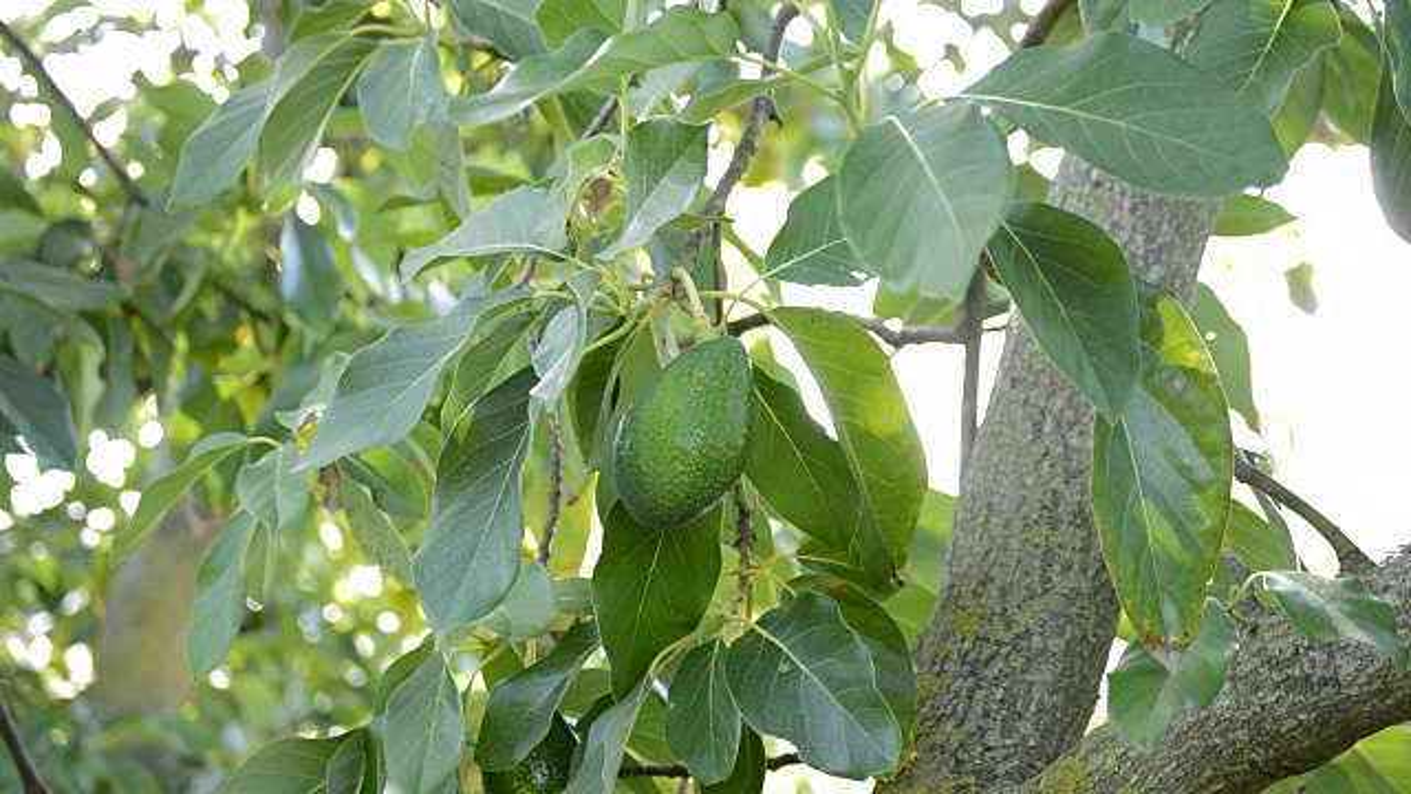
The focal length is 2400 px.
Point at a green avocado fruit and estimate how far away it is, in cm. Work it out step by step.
Position in the image: (686, 435)
Endpoints: (644, 526), (733, 338)
Apparent span = √((733 - 644)² + (526 - 338)²) = 208 px
True span ≈ 10.0 cm
Distance from the camera = focal length × true span / apparent span = 2400 × 10.0 / 208 = 115.4 cm
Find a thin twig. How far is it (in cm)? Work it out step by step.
Position in the image: (971, 362)
Endpoints: (962, 473), (977, 270)
Apparent span = √((977 - 962)² + (473 - 270)²) = 204 px
True span ≈ 12.6 cm
Distance from the camera = focal length × true span / apparent span = 2400 × 12.6 / 204 = 148.2 cm
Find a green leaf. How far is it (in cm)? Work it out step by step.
Position in the image: (1167, 479)
Endpoints: (1158, 638), (1171, 298)
Apparent span = √((1171 - 1158)² + (638 - 298)²) = 340 px
True span ≈ 16.7 cm
Distance from the camera = focal length × true span / apparent span = 2400 × 16.7 / 340 = 117.9 cm
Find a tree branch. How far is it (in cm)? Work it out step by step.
Position in the image: (686, 773)
Endpoints: (618, 775), (801, 762)
Apparent span = √((801 - 618)² + (775 - 762)²) = 183 px
True span ≈ 10.6 cm
Distance from the camera = focal length × true span / apparent span = 2400 × 10.6 / 183 = 139.0 cm
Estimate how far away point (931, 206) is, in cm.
95.5
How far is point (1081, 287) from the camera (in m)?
1.091
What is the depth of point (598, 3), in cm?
121.4
